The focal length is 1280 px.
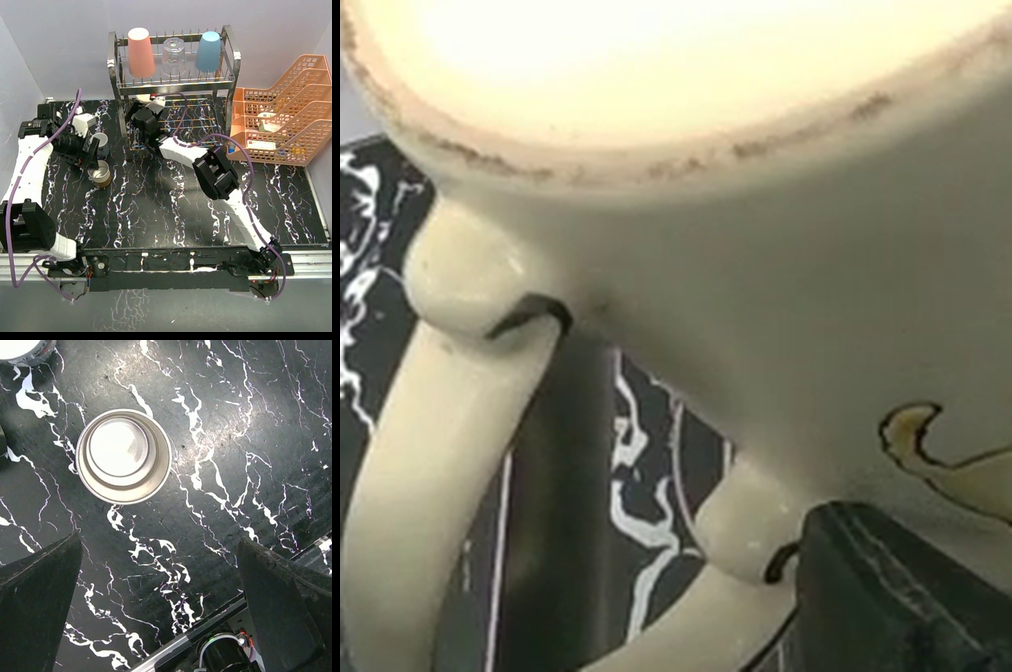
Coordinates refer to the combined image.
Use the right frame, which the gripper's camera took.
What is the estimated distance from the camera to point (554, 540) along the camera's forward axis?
28.1 centimetres

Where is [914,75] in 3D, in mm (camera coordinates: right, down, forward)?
(16, -18, 88)

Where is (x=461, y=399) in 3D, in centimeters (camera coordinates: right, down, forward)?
(-2.1, 0.6, 12.1)

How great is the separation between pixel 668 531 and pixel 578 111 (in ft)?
0.59

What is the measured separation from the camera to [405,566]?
12.3 cm

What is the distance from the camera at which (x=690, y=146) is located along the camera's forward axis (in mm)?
94

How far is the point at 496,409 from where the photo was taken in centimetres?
12.2

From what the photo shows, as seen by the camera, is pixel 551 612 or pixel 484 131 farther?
pixel 551 612

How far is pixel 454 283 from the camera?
0.12m

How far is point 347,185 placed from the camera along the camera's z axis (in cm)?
38.3

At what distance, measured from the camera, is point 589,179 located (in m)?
0.10

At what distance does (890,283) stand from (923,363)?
0.01 metres

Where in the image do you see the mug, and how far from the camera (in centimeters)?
(936, 17), 8.9 centimeters

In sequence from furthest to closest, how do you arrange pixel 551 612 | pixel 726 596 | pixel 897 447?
pixel 551 612
pixel 726 596
pixel 897 447

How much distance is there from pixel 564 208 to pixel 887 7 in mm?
29

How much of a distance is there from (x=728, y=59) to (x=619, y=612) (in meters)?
0.19

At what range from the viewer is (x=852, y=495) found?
0.14 meters
